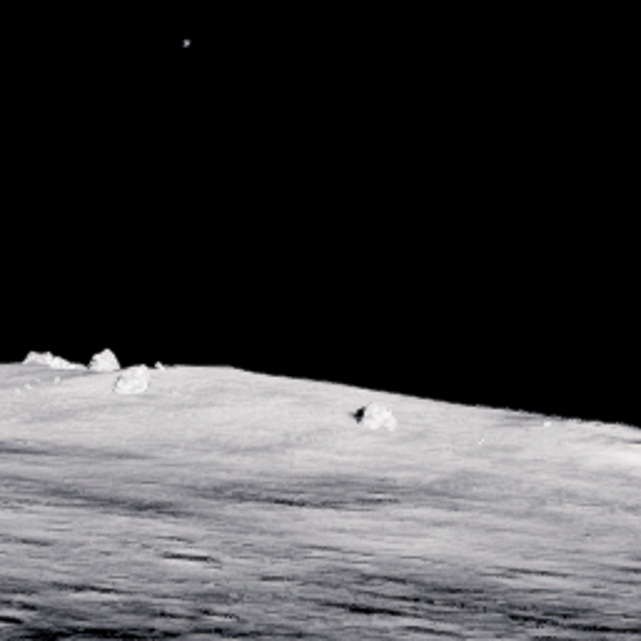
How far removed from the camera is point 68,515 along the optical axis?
27.5 m

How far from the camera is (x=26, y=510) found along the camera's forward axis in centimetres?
2745

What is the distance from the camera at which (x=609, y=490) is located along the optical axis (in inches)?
2366

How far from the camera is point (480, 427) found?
8050 cm

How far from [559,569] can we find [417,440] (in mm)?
43446

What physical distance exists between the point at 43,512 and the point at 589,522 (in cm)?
2929

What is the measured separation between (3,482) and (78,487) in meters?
3.42

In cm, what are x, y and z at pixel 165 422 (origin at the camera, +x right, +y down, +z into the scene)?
(-1379, 929, 6808)

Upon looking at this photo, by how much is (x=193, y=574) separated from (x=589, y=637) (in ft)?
30.0

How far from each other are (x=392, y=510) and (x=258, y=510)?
8198 mm

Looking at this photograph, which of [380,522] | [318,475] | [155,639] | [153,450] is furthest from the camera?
[153,450]

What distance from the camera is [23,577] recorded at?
17263mm

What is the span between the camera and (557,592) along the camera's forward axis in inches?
954

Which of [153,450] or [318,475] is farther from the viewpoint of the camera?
[153,450]

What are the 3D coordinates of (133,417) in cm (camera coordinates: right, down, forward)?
(-1689, 902, 6885)

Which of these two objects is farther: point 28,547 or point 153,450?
point 153,450

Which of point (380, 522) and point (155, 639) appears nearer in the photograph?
point (155, 639)

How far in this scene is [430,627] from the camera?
17600mm

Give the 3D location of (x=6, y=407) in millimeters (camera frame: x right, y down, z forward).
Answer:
(-29287, 8493, 69915)

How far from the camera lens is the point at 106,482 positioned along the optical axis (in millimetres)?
38751

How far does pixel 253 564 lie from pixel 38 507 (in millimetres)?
10338

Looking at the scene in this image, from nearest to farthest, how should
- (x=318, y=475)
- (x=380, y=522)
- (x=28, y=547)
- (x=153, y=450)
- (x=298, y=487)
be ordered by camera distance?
(x=28, y=547)
(x=380, y=522)
(x=298, y=487)
(x=318, y=475)
(x=153, y=450)

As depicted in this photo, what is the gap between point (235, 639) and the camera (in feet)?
47.5
